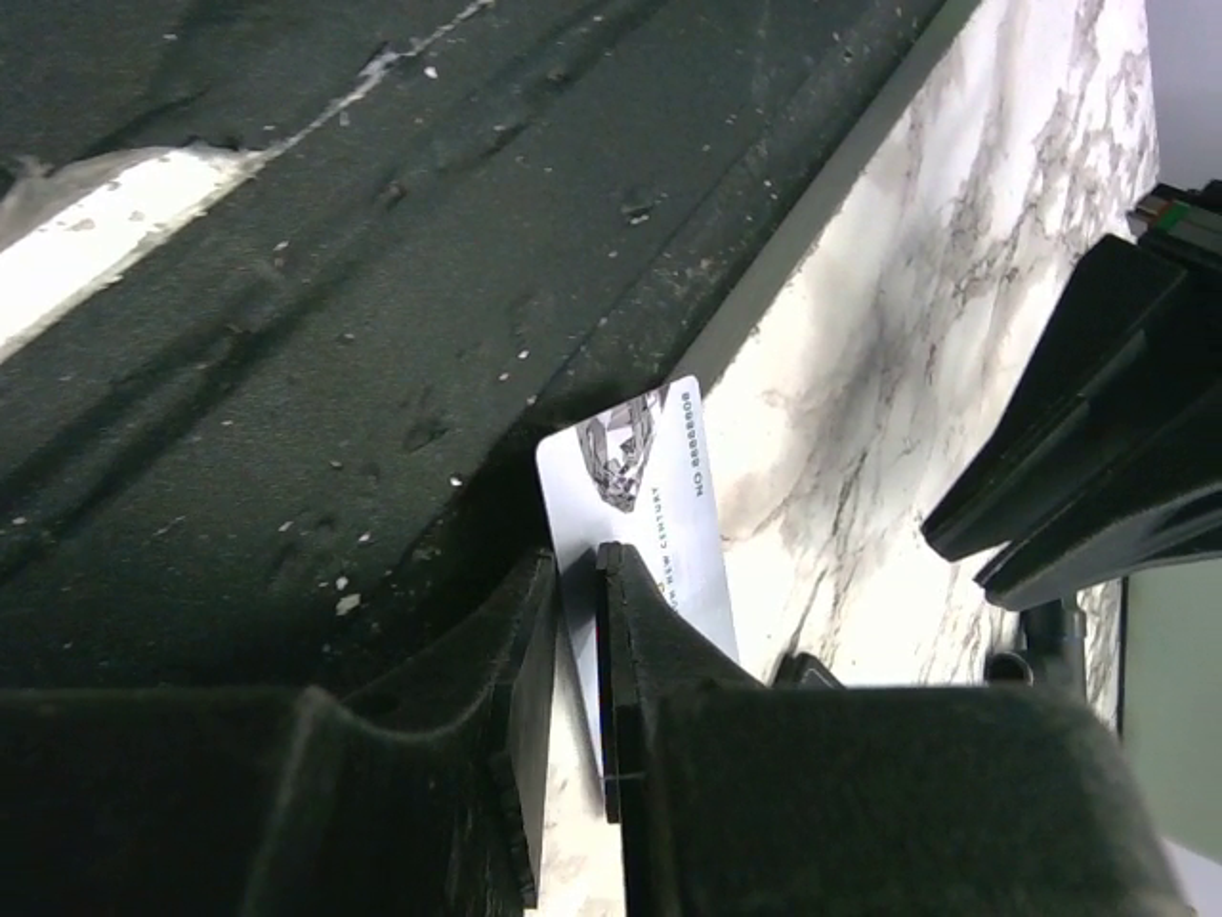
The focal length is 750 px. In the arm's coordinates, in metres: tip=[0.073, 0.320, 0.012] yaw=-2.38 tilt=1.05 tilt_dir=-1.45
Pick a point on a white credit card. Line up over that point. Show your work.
White credit card: pixel (625, 476)
Where the gripper would land: (587, 562)
Offset right in the image ≈ 0.007 m
Offset up in the image ≈ 0.017 m
Image right, in the arm's axes = (cos(yaw), sin(yaw)) = (cos(-2.38), sin(-2.38)) = (-0.724, -0.690)
Image up, in the arm's axes = (-sin(yaw), cos(yaw)) = (0.690, -0.724)
Move = offset right · image right + offset up · image up = 0.007 · (-0.724, -0.690) + 0.017 · (0.690, -0.724) = (0.007, -0.017) m
Goal = tip + move = (0.073, 0.320) + (0.007, -0.017) = (0.080, 0.303) m
Length of the move = √(0.007² + (-0.017)²) = 0.018 m
Lined up to begin with (within 0.02 m)? 0.018 < 0.02, so yes
